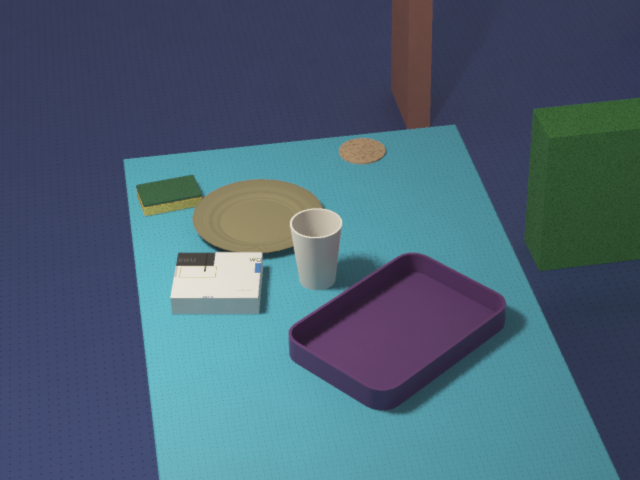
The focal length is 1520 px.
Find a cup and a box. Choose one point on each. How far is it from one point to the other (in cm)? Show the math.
Cup: pixel (316, 246), depth ≈ 242.8 cm
Box: pixel (217, 283), depth ≈ 245.6 cm
Gap across the image ≈ 17.1 cm
Depth gap = 245.6 - 242.8 = 2.8 cm
Distance = √(gap across the image² + depth gap²) = √(17.1² + 2.8²) = 17.3 cm
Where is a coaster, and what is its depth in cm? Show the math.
Location: (362, 151)
Opposite edges: (339, 151), (384, 151)
Apparent size = 384 - 339 = 45 px
Actual size ≈ 8.4 cm
Depth = focal length · actual size / apparent size = 1520 · 8.4 / 45 = 283.7 cm
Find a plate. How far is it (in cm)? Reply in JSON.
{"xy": [252, 215], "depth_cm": 266.6}
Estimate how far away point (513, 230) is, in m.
4.012
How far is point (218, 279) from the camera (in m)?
2.465
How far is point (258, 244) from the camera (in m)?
2.587
